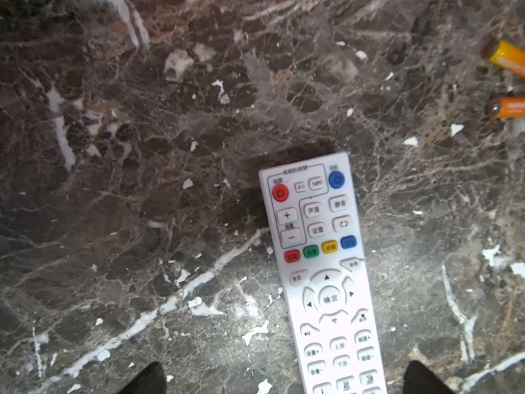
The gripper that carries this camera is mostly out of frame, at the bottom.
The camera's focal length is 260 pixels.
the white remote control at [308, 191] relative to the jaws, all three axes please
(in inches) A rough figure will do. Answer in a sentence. Reaching the white remote control means the fingers travel 1 inch right, 2 inches up and 3 inches forward.
